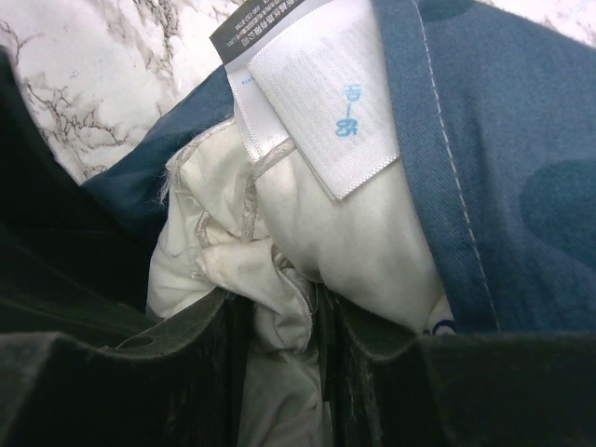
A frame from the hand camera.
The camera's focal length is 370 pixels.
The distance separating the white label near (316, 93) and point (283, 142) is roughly 0.6 inches.
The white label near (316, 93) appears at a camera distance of 3.8 inches.
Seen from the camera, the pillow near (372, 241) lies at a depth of 3.5 inches.
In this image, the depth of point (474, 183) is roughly 3.2 inches.
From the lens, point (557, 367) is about 1.3 inches away.
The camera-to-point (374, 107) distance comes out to 3.6 inches.
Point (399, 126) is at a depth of 3.4 inches.
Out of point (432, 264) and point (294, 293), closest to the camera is point (432, 264).
